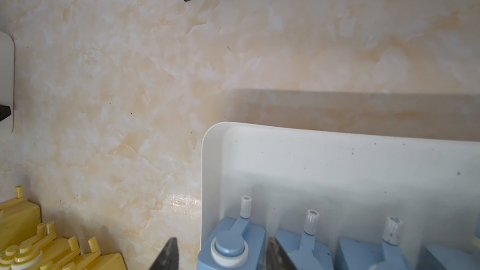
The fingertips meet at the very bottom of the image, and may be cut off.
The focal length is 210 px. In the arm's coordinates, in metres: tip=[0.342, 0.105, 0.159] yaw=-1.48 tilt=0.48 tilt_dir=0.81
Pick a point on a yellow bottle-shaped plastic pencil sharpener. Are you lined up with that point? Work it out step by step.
Yellow bottle-shaped plastic pencil sharpener: pixel (2, 223)
Spot straight below the gripper: (266, 170)
Gap right in the image: about -0.415 m
Gap up in the image: about -0.112 m
Image right, in the arm's axes = (cos(yaw), sin(yaw)) = (cos(-1.48), sin(-1.48)) = (0.091, -0.996)
Image up, in the arm's axes = (-sin(yaw), cos(yaw)) = (0.996, 0.091)
Move = gap right * image right + gap up * image up = -0.415 * (0.091, -0.996) + (-0.112) * (0.996, 0.091) = (-0.149, 0.403) m
New position = tip + move = (0.342, 0.105) + (-0.149, 0.403) = (0.193, 0.508) m
Length of the move = sqrt((-0.149)^2 + 0.403^2) = 0.430 m
Lined up (within 0.02 m)? 0.430 >= 0.02, so no
